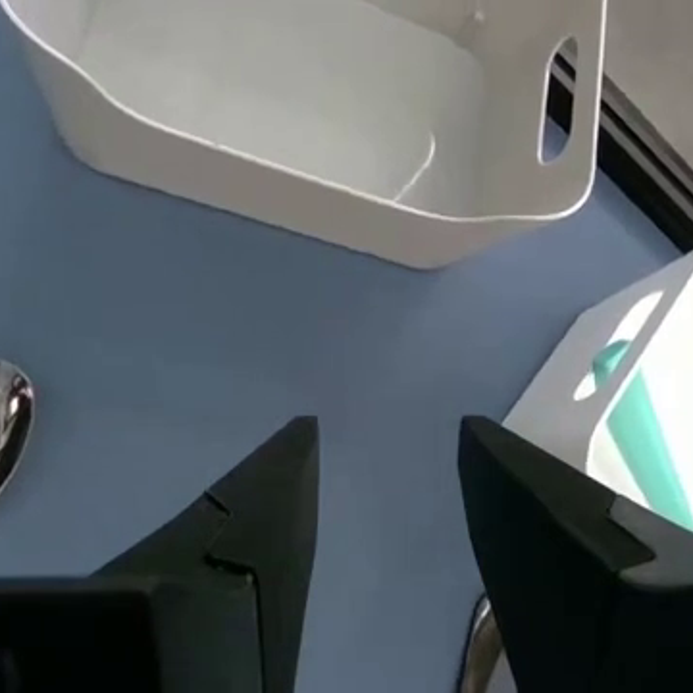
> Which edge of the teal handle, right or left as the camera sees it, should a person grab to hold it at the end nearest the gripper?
Left.
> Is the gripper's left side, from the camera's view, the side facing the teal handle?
No.
